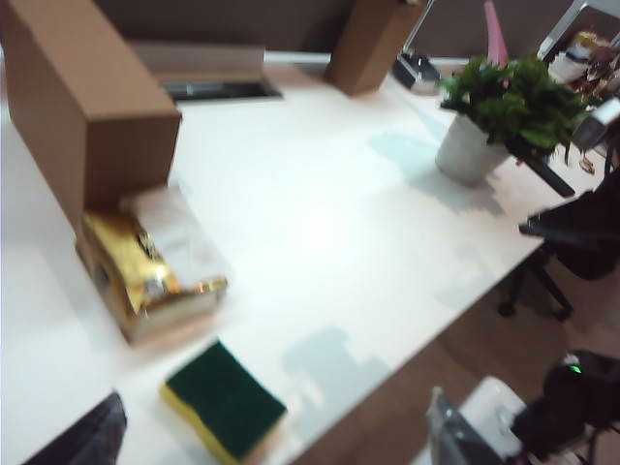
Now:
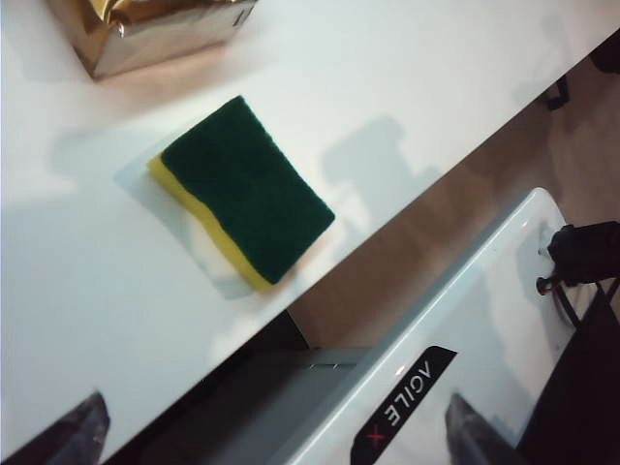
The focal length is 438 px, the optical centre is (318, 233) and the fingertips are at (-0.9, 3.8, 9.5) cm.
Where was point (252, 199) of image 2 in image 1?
[224, 402]
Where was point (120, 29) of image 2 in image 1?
[146, 316]
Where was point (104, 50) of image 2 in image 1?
[136, 328]
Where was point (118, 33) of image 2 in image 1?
[145, 318]
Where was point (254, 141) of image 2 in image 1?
[228, 367]
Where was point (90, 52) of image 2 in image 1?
[129, 331]
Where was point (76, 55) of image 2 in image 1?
[121, 335]
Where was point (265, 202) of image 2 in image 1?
[234, 403]
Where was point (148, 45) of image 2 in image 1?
[162, 321]
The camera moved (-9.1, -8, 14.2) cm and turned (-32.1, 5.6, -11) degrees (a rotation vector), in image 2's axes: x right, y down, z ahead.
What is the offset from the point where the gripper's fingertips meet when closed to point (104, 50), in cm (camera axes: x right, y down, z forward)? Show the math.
Same point in image 1: (136, 328)
Lens distortion: small
Corrected for the turn = (136, 328) rotated by (32.1, -5.6, 11) degrees = (78, 27)
Disparity in x = 78 - 104 = -26 px
Pixels from centre = 78 - 318 = -240 px
Depth = (focal length * move right - pixels from centre * move ahead) / disparity = (438 * (-9.1) - (-240) * 14.2) / (-26) = (-3985.8 - (-3408)) / (-26) = -577.8 / (-26) = 22.2 cm
Right of the camera ≈ -10.8 cm
Down from the camera ≈ -9.2 cm
From the fingertips = (right, down, depth) - fingertips = (-10.8, -9.2, 22.2) - (-0.9, 3.8, 9.5) = (-9.9, -13.0, 12.7) cm
Between the fingers? no
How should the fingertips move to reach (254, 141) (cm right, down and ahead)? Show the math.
Same point in image 1: (228, 367)
Lens distortion: small
Corrected for the turn = (228, 367) rotated by (32.1, -5.6, 11) degrees = (181, 91)
Disparity in x = 181 - 254 = -73 px
Pixels from centre = 181 - 318 = -137 px
Depth = (focal length * move right - pixels from centre * move ahead) / disparity = (438 * (-9.1) - (-137) * 14.2) / (-73) = (-3985.8 - (-1945.4)) / (-73) = -2040.4 / (-73) = 28.0 cm
Right of the camera = (x - centre x) * depth / focal length = (254 - 318) * 28.0 / 438 = -4.1 cm
Down from the camera = (y - centre y) * depth / focal length = (141 - 233) * 28.0 / 438 = -5.9 cm
From the fingertips = (right, down, depth) - fingertips = (-4.1, -5.9, 28.0) - (-0.9, 3.8, 9.5) = (-3.2, -9.7, 18.5) cm
Between the fingers? no
